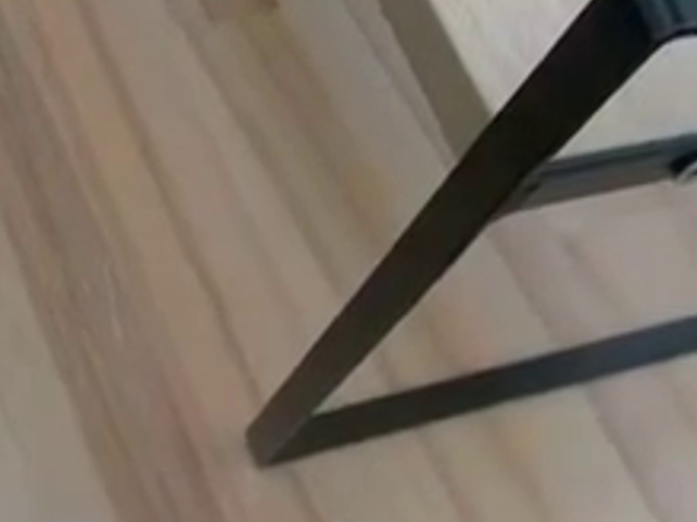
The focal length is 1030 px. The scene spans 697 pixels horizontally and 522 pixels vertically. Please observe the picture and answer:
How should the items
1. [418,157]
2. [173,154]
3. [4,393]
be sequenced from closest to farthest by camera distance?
1. [4,393]
2. [173,154]
3. [418,157]

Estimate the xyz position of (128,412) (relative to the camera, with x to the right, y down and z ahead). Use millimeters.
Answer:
(-60, 41, 277)

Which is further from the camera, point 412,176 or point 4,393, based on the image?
point 412,176

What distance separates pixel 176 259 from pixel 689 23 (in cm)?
19.7

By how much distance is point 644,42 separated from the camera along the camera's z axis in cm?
13.7

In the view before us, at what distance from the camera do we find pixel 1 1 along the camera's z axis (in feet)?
1.11

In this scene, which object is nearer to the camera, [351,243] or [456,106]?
[456,106]

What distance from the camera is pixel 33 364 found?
276 mm

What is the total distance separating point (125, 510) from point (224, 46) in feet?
0.55

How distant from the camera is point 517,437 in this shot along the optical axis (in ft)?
1.02

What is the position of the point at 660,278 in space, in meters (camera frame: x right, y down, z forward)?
(0.096, 0.007, 0.357)

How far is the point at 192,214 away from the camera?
318mm

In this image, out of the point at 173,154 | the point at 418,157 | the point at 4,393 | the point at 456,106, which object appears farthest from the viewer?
the point at 418,157

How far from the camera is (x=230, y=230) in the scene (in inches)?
12.54

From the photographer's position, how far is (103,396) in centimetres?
27.7

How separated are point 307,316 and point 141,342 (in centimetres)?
5.1

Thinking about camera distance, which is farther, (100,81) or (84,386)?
(100,81)

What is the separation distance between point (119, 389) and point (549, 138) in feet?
0.53

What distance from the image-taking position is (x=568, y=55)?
0.486 feet

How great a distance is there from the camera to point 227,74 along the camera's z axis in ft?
1.15

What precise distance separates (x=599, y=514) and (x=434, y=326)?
0.07 m

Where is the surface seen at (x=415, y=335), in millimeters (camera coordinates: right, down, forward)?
(18, 23, 319)

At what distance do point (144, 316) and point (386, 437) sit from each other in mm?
77
